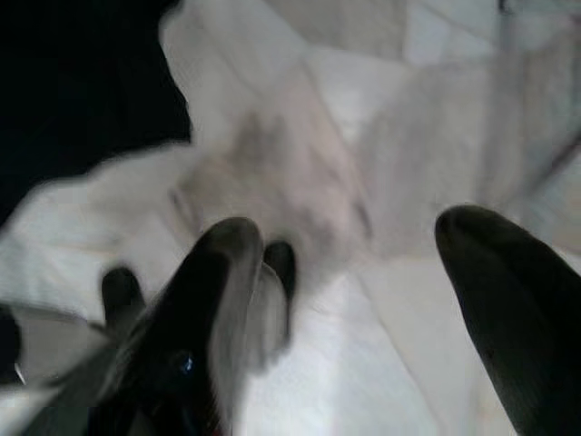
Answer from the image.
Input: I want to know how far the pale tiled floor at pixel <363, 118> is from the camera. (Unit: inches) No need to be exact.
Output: 22
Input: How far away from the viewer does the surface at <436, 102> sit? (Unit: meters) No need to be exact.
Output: 0.55
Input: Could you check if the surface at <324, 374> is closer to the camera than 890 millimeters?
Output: yes
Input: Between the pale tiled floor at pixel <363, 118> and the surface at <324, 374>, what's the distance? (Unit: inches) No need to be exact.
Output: 16
